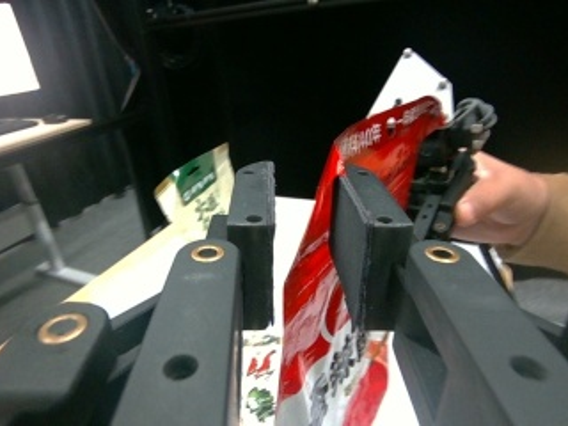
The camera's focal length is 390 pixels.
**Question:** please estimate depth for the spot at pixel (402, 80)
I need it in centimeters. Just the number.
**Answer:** 27.6

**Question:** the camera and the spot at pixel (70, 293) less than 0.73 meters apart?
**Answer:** no

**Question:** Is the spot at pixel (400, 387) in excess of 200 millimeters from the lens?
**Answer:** yes

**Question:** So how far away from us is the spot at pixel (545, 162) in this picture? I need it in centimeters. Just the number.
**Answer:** 91.3

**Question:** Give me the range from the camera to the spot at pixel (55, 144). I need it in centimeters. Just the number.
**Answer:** 127.3

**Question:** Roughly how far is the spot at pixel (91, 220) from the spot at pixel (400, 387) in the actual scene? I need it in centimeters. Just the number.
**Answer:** 247.8

